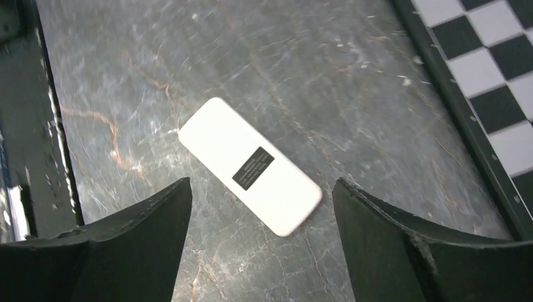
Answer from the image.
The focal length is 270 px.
length of the white remote: 13 centimetres
width of the white remote: 5 centimetres
the white remote distance from lens: 23 centimetres
